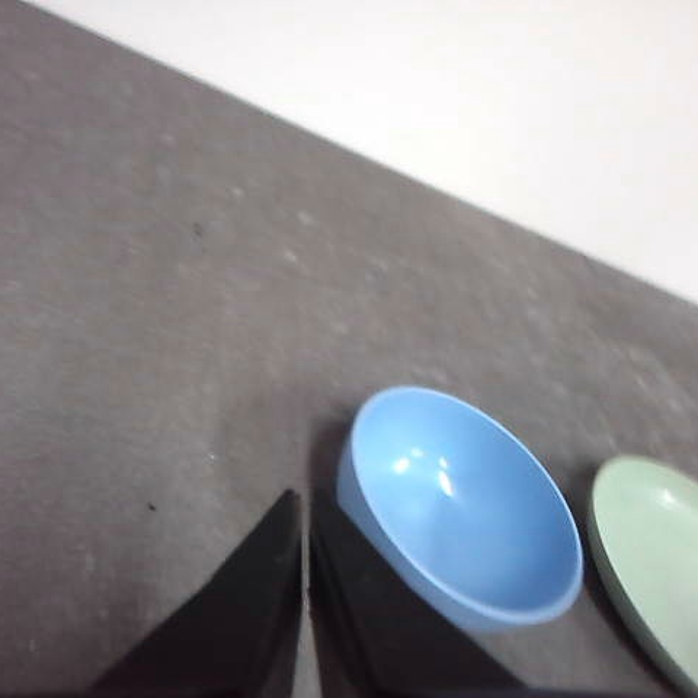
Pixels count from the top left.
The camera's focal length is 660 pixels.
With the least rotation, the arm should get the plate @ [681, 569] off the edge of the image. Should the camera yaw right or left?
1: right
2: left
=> 2
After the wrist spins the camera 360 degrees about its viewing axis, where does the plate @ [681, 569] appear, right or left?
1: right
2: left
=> 1
